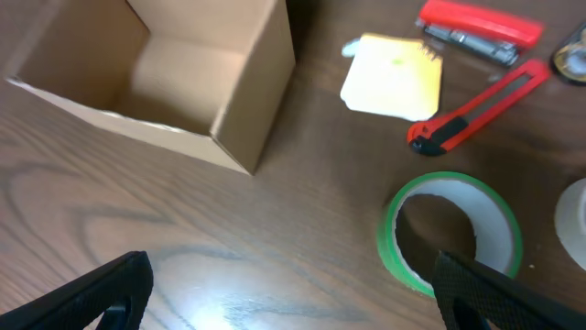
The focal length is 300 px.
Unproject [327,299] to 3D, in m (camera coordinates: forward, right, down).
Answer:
(0.249, 0.031, 0.114)

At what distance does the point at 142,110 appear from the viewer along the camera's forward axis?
1.078 feet

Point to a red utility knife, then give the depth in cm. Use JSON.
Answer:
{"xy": [476, 108], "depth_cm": 27.6}

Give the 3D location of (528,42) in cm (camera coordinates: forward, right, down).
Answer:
(26.3, 21.3, -10.8)

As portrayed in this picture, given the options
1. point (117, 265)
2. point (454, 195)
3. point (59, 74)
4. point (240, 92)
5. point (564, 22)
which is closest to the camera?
point (117, 265)

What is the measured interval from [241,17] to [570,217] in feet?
1.07

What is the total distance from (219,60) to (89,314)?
1.010 feet

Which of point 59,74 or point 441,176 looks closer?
point 441,176

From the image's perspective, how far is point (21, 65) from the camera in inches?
9.54

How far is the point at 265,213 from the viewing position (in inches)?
10.91

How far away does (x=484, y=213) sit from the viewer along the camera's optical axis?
226 mm

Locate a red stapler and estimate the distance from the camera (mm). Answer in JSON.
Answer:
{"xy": [481, 27], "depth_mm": 273}

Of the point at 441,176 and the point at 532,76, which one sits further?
the point at 532,76

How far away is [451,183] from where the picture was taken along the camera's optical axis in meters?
0.23

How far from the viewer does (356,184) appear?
27.4 centimetres

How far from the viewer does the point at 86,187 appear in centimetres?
30.9

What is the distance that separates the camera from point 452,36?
0.29m

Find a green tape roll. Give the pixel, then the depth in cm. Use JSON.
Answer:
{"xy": [450, 233], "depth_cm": 25.2}

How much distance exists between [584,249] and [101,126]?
44.2 cm
